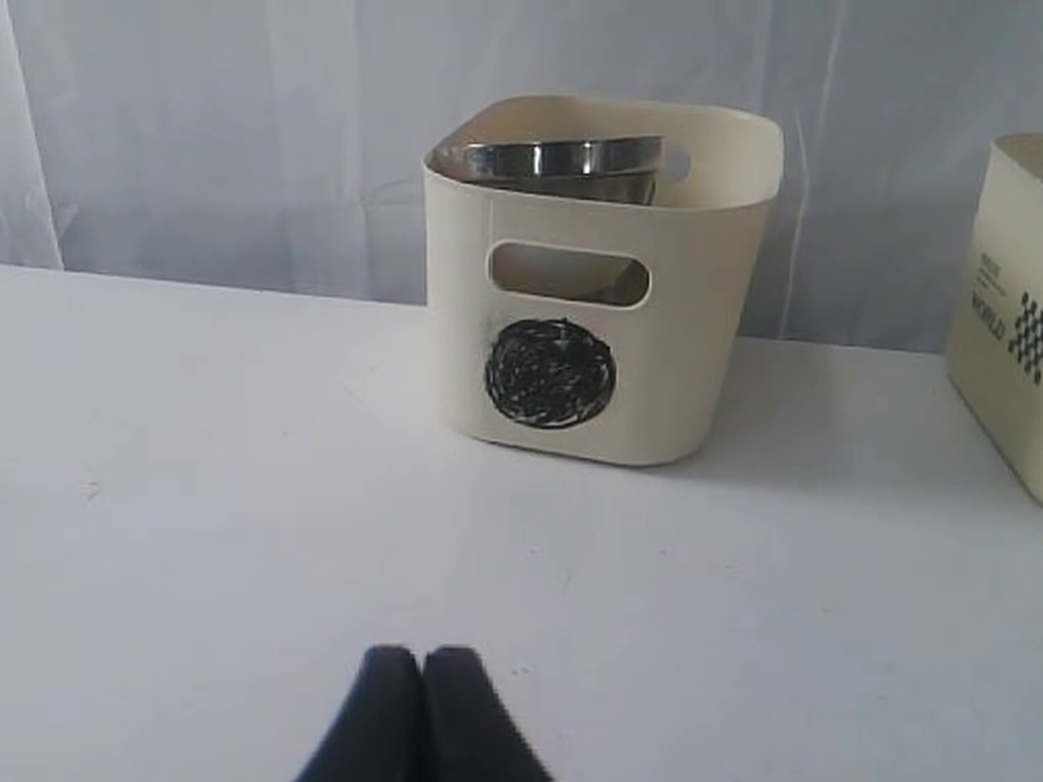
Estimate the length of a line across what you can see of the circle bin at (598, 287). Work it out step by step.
Real size ≈ 15.4 cm
Edges: (428, 268), (746, 291)
Size in pixels = √((746 - 428)² + (291 - 268)²) = 319 px
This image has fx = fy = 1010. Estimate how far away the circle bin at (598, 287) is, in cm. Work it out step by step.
Distance from the camera = focal length × real size / size in pixels = 1010 × 15.4 / 319 = 48.8 cm
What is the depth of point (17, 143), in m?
0.81
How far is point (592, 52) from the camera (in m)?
0.69
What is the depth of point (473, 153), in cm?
50.3
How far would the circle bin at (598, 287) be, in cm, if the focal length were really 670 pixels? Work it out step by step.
Distance from the camera = focal length × real size / size in pixels = 670 × 15.4 / 319 = 32.3 cm
